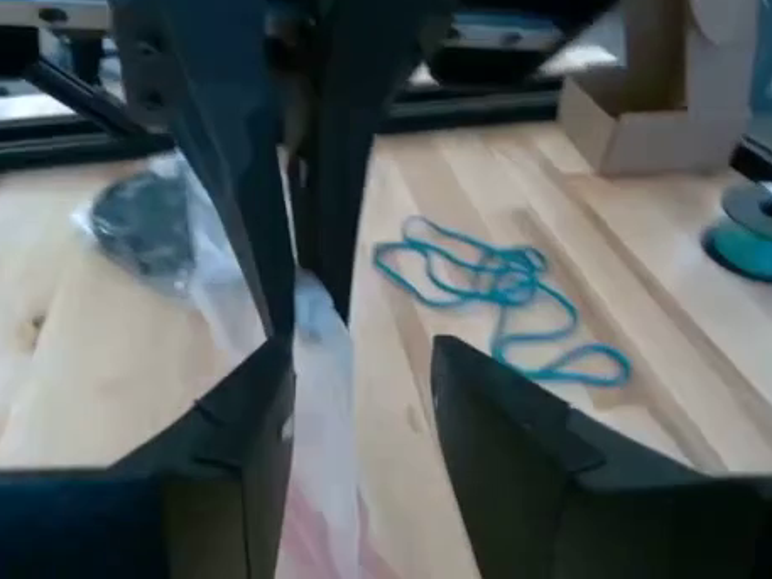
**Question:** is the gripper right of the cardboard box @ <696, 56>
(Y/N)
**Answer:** N

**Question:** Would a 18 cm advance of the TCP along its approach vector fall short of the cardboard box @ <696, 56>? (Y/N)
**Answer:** Y

